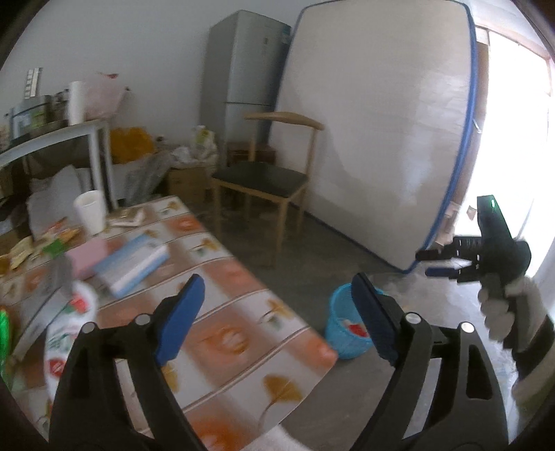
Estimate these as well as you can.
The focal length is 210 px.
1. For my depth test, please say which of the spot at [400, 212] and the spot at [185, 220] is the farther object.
spot at [400, 212]
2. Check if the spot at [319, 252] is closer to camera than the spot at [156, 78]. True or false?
True
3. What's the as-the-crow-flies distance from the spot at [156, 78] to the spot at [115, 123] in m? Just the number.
0.59
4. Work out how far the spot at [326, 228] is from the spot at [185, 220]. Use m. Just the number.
1.16
